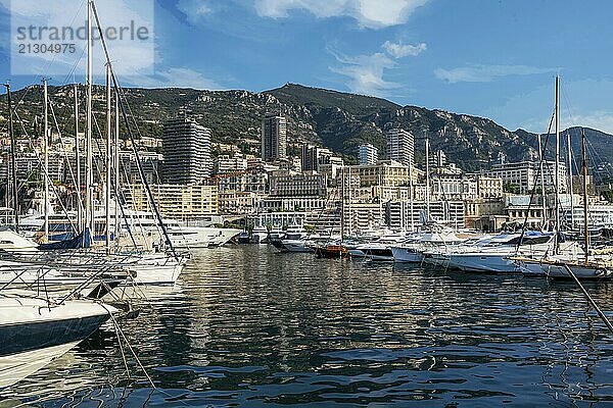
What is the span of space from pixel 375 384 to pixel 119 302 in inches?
440

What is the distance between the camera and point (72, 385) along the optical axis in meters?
11.8

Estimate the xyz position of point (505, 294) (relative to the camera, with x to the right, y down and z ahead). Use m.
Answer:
(8.17, 3.72, 27.44)

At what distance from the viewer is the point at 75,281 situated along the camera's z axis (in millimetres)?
23266

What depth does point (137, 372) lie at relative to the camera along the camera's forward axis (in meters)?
12.9

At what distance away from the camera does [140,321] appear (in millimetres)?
19188

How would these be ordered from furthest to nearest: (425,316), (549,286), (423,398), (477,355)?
(549,286)
(425,316)
(477,355)
(423,398)

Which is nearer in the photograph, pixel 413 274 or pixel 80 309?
pixel 80 309

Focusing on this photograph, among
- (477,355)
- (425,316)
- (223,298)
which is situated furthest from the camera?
(223,298)

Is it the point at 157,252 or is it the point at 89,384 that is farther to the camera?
the point at 157,252

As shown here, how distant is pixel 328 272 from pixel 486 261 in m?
9.40

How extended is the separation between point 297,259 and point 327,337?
41266 mm

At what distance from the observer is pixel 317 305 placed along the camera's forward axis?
2348 centimetres

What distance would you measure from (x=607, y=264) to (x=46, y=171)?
27.3 metres

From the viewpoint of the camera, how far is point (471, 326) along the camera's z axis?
18453 mm

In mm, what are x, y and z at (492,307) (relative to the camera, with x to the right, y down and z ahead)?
(6434, 3578, 23016)

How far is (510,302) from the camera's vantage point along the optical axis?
80.3 ft

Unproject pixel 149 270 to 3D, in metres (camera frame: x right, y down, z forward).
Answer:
(-6.81, 2.90, 28.95)

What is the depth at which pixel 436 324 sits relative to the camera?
1880 centimetres

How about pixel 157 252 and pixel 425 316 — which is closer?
pixel 425 316

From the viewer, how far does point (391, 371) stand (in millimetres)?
12914

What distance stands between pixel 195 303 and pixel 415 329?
9.14 m

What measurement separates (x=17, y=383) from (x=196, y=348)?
4.46 metres
